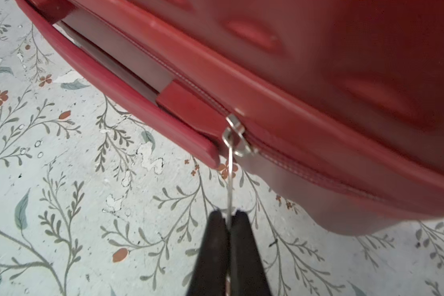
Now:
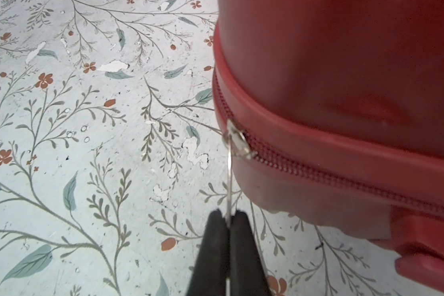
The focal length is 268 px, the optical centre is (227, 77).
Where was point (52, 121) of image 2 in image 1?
[5, 139]
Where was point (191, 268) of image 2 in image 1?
[144, 277]
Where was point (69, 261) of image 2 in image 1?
[19, 282]
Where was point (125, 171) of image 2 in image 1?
[78, 183]
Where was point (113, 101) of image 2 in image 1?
[68, 113]
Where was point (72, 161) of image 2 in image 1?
[25, 179]
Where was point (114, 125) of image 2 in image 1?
[68, 137]
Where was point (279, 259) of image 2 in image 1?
hidden
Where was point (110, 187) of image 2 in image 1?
[63, 202]
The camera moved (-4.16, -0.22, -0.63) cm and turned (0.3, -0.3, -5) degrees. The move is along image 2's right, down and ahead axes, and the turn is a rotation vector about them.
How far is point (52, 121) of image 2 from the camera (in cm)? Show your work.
Same point in image 1: (5, 139)
Lens distortion: small
Without the rotation = (5, 139) rotated by (-0.3, 0.3, 5) degrees = (3, 121)
Disparity in x = 3 - 52 = -49 px
Pixels from centre = 3 - 227 = -224 px
Depth = (focal length * move right - pixels from centre * move ahead) / disparity = (268 * (-4.16) - (-224) * (-0.63)) / (-49) = (-1114.88 - 141.12) / (-49) = -1256 / (-49) = 25.6 cm
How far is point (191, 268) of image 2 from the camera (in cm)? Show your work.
Same point in image 1: (144, 277)
Lens distortion: small, but non-square pixels can throw off triangulation
Depth: about 18.5 cm
